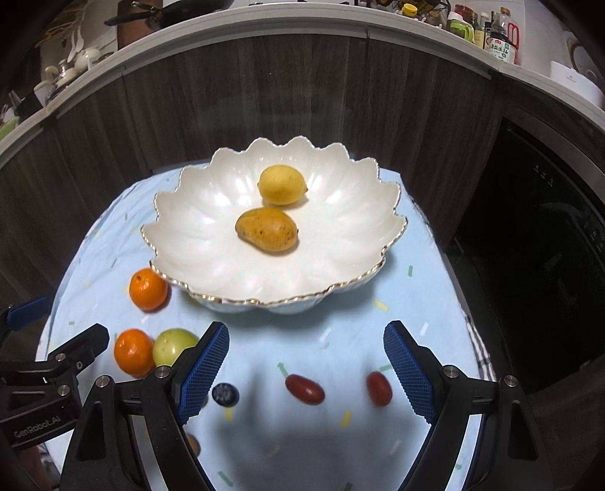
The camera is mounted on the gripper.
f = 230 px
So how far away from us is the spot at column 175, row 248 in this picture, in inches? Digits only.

9.1

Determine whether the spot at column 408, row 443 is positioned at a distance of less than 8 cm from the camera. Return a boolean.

false

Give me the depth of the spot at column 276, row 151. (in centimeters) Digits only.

33.2

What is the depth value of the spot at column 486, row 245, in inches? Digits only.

21.7

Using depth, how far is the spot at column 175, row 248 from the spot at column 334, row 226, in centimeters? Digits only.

19.2

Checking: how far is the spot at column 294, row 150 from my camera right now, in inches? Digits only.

13.0

